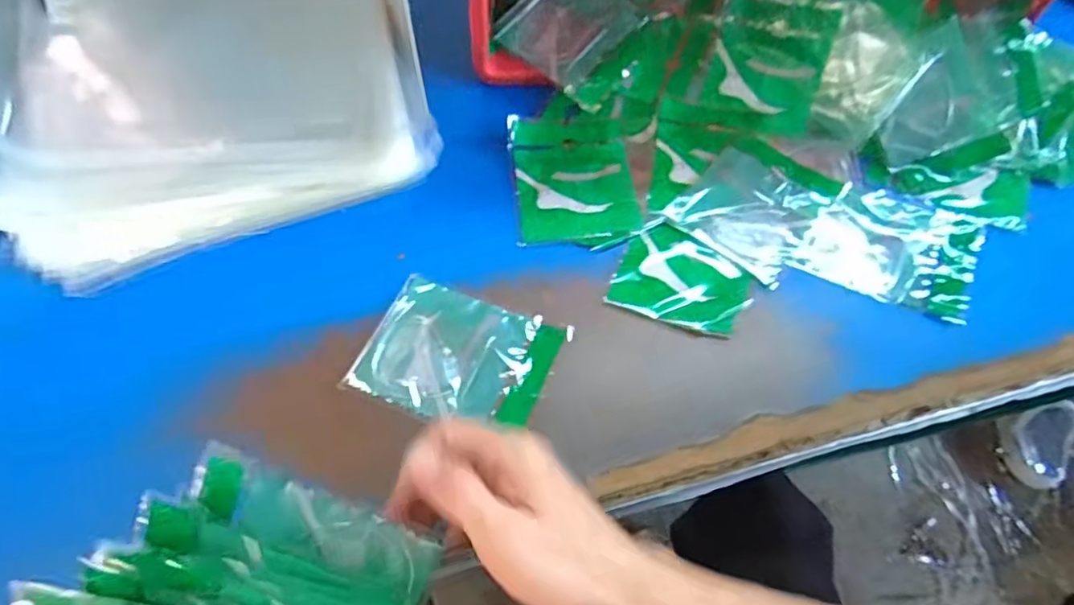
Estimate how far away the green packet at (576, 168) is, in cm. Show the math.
Edges: (562, 92), (562, 242)
True size ≈ 13.4 cm
Size in the image = 242 - 92 = 150 px
Focal length ≈ 610 px
Distance = focal length * true size / size in the image = 610 * 13.4 / 150 = 54.5 cm
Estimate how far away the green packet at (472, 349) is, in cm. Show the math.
Edges: (374, 331), (543, 387)
True size ≈ 13.2 cm
Size in the image = sqrt((543 - 374)^2 + (387 - 331)^2) = 178 px
Distance = focal length * true size / size in the image = 610 * 13.2 / 178 = 45.2 cm
